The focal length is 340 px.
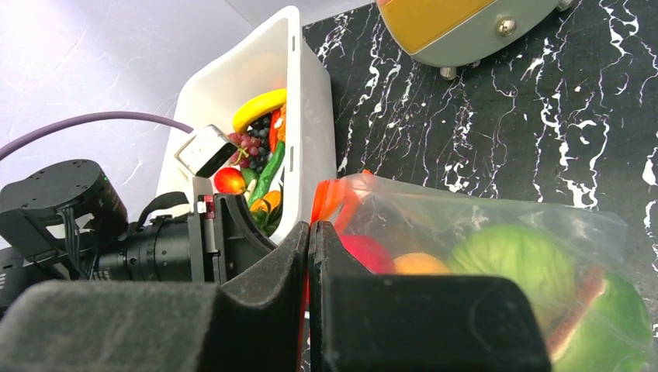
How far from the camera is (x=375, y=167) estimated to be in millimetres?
512

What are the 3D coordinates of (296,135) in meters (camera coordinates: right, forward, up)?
(-0.040, 0.418, 0.067)

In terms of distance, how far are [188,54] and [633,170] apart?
81.2 centimetres

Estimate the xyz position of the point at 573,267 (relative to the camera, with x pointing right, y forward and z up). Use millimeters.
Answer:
(231, 315, -74)

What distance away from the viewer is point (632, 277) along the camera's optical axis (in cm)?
29.8

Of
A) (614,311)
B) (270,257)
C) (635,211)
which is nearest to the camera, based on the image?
(270,257)

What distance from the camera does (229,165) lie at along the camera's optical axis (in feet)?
2.14

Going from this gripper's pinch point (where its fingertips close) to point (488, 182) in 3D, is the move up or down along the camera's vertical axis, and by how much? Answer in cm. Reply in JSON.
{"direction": "up", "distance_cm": 2.5}

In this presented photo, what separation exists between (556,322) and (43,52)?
830mm

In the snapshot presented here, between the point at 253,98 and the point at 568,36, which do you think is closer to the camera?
the point at 568,36

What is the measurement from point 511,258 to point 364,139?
0.29 metres

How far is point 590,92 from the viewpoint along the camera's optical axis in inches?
14.75

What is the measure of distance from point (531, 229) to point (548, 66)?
21.9cm

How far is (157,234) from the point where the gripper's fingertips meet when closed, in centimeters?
19.2

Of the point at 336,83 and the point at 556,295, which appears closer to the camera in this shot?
the point at 556,295

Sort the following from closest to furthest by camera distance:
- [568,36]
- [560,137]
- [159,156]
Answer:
[560,137]
[568,36]
[159,156]

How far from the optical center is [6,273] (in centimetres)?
25.6

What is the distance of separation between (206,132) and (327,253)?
0.720 feet

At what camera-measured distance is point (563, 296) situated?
306mm

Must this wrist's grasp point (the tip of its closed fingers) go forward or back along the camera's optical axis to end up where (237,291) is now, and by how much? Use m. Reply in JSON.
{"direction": "back", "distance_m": 0.074}

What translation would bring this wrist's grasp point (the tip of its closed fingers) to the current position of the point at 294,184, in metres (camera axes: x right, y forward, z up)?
(-0.032, 0.237, 0.023)

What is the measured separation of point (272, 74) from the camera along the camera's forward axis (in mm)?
659

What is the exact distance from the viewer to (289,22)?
0.53 meters

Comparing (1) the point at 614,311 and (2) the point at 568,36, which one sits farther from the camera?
(2) the point at 568,36

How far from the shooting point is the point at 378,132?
535 millimetres

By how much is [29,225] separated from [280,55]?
490 millimetres

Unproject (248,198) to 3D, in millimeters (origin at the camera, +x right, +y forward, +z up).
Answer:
(-148, 620, -17)
